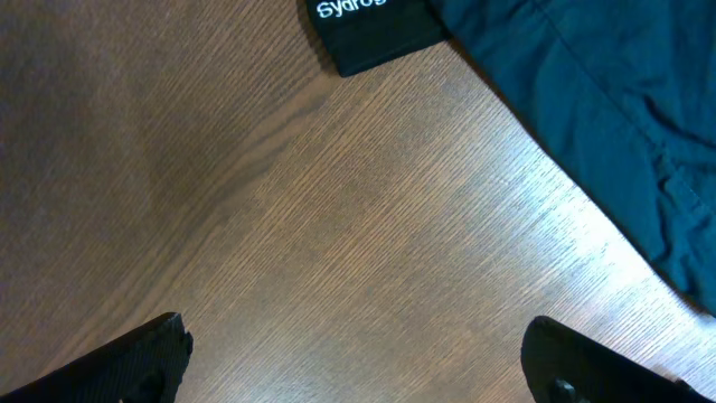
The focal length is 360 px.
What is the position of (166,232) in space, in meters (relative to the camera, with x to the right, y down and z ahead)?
(-0.124, 0.021, 0.239)

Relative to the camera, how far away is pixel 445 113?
0.724 ft

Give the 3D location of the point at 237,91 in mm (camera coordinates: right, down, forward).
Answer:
(-71, -66, 219)

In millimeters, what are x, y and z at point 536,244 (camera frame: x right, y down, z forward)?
(120, 29, 239)

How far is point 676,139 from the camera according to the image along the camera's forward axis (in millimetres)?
222

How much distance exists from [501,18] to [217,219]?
21.1cm

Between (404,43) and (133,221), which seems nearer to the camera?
(404,43)

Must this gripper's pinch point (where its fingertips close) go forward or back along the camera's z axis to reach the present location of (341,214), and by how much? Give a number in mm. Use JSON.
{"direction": "forward", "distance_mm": 140}

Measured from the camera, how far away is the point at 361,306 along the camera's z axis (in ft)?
0.818

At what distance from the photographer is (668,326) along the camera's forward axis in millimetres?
253

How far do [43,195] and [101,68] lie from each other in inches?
3.65

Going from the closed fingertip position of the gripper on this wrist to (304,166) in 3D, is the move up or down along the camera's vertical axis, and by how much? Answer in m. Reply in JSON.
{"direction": "up", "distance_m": 0.056}

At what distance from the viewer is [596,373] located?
0.068 m

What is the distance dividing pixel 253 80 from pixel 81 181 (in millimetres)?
131

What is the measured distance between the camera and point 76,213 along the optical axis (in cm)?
23.7

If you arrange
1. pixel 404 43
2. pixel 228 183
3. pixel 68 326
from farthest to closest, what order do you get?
1. pixel 68 326
2. pixel 228 183
3. pixel 404 43

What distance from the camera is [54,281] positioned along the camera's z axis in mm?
248

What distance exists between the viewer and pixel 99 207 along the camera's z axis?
0.772 feet

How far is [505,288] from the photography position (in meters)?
0.246

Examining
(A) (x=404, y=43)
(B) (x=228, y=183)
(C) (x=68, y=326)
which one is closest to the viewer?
(A) (x=404, y=43)

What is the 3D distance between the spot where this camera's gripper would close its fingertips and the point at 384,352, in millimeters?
180

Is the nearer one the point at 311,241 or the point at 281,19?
the point at 281,19

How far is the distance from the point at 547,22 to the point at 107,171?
282 mm

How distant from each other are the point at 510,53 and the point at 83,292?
319 millimetres

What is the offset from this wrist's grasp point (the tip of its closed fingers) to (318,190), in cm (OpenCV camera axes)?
(-2.3, -4.1, 13.7)

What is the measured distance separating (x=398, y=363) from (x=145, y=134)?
0.228m

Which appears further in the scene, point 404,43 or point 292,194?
point 292,194
